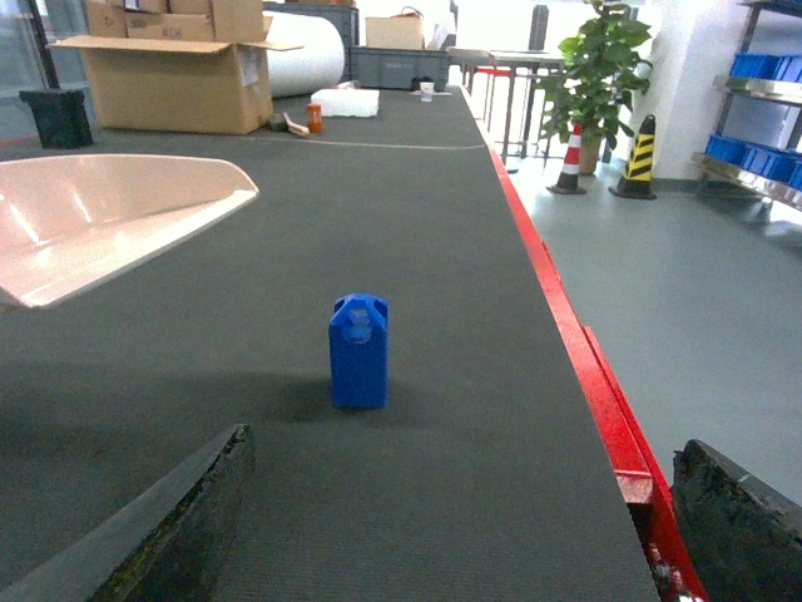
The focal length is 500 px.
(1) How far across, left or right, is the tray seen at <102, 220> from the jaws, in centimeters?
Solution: left 26.9 cm
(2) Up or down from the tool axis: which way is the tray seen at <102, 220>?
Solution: down
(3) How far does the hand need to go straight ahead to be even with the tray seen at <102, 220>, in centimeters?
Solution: around 31.4 cm
